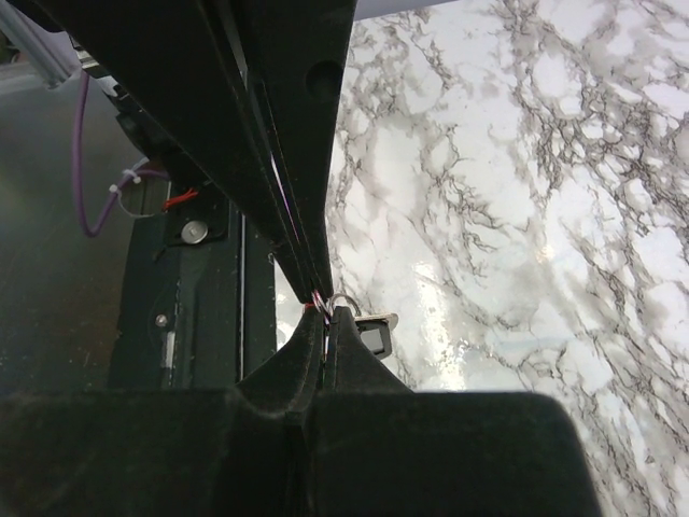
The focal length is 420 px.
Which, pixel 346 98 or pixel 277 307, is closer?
pixel 277 307

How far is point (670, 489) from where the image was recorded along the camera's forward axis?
0.962 feet

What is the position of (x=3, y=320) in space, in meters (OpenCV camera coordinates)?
(-0.364, 0.063, 0.442)

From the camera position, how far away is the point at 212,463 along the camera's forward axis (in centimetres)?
3.4

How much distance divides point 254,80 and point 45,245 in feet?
1.723

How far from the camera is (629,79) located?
19.19 inches

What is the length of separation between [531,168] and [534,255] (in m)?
0.106

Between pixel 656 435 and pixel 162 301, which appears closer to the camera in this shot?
pixel 656 435

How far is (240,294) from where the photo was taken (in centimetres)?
42.2

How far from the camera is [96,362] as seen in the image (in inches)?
15.86

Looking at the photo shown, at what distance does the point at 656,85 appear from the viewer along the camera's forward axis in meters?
0.477

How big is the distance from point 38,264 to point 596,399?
575 millimetres

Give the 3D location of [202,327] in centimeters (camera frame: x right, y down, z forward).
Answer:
(-14.0, 6.5, 40.8)

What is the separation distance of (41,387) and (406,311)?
13.92 inches

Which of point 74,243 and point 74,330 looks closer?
point 74,330

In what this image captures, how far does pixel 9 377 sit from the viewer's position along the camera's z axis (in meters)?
0.408

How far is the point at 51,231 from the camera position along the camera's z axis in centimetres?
49.6
